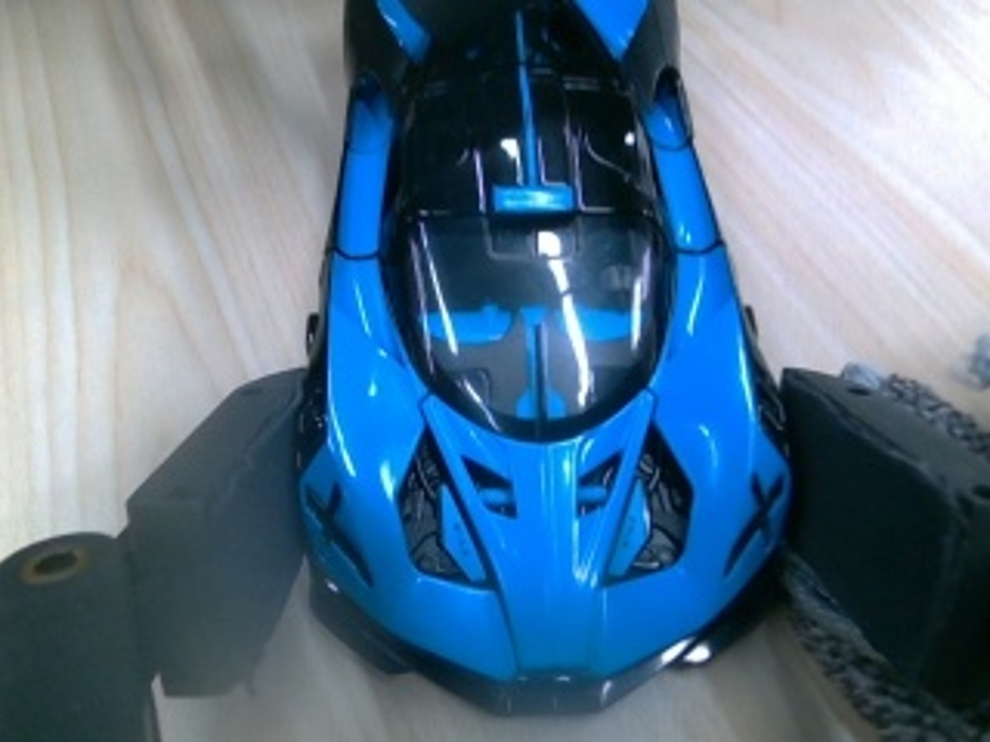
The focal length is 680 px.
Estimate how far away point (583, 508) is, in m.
0.074
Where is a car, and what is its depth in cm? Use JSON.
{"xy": [542, 456], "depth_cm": 7.6}
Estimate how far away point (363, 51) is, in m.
0.100
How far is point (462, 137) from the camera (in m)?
0.088
